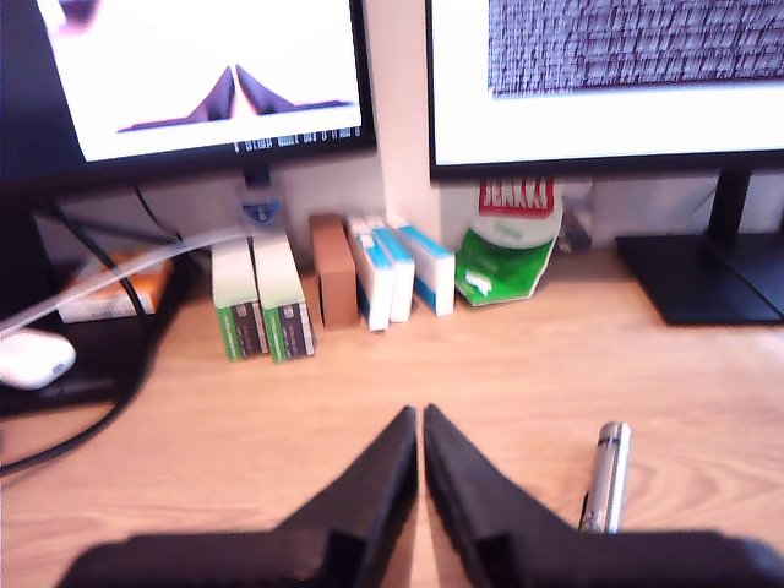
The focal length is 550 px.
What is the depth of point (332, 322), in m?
0.463
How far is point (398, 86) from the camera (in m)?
0.527
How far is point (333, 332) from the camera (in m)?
0.463
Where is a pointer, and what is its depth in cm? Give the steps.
Position in the image: (609, 475)
Endpoints: (593, 474), (626, 479)
Span in the image = sqrt((626 - 593)^2 + (479 - 474)^2) = 33 px
True span: about 1.6 cm
Depth = focal length * true span / span in the image = 550 * 1.6 / 33 = 26.7 cm
